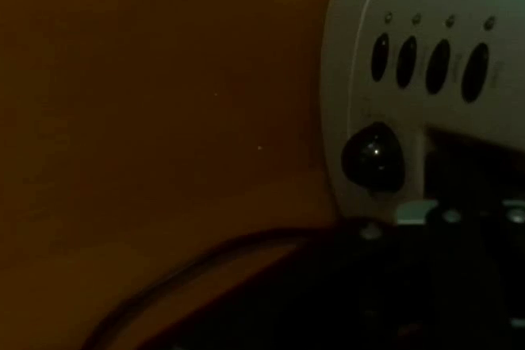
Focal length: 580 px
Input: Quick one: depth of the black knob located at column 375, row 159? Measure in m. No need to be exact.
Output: 0.20 m
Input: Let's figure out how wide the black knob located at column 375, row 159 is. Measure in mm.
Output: 22 mm
